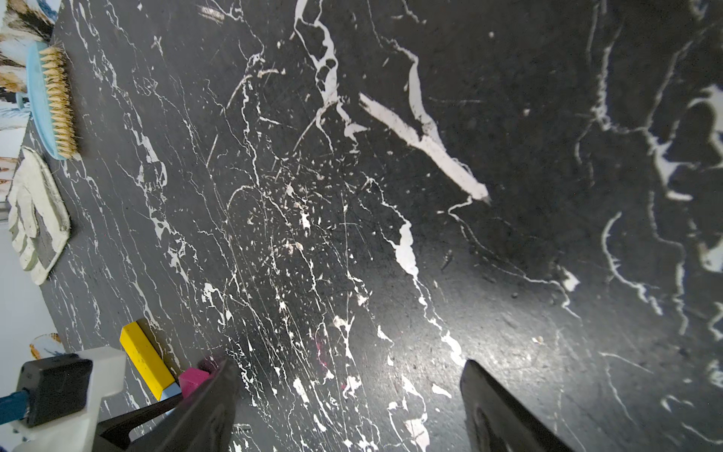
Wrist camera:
For alignment with the yellow bar, is a left correction of the hand required? (yes/no)
Answer:
yes
Along the gripper's forward direction, how far do the fingertips have left to the yellow bar? Measure in inches. Reply in plain English.
Answer:
Close to 5.6 inches.
